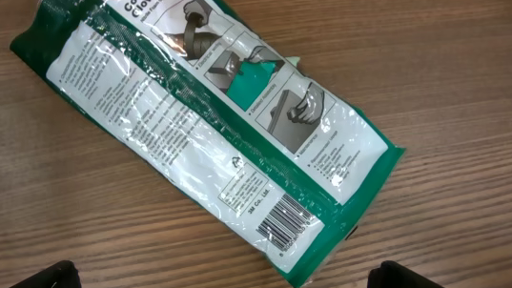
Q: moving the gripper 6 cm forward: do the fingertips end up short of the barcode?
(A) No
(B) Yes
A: B
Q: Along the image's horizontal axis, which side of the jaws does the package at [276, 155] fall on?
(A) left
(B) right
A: B
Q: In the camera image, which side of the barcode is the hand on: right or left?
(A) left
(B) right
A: A
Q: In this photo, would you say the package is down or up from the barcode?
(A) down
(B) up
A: B
